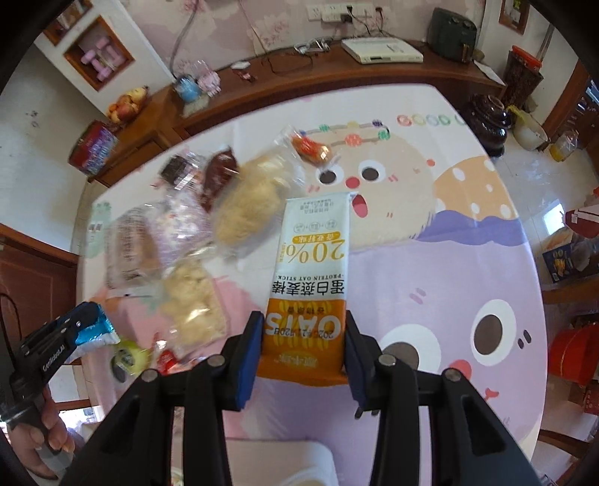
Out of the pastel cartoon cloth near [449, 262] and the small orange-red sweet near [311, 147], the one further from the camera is the small orange-red sweet.
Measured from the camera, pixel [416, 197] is 0.210 m away.
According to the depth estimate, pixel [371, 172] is 0.226 m from the camera.
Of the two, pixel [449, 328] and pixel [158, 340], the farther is pixel [158, 340].
